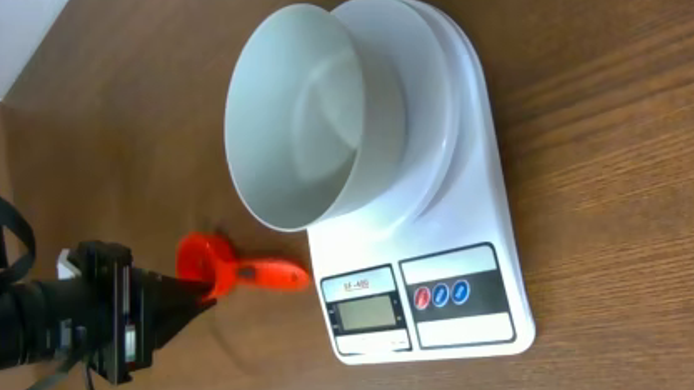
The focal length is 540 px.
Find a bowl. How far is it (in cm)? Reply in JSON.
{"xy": [312, 134], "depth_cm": 34.4}
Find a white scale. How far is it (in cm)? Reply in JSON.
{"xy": [412, 257], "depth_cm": 32.3}
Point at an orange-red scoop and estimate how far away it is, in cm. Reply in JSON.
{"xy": [209, 264], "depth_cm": 46.5}
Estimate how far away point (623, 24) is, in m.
0.261
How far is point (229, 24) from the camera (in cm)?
47.4
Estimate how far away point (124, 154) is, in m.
0.616
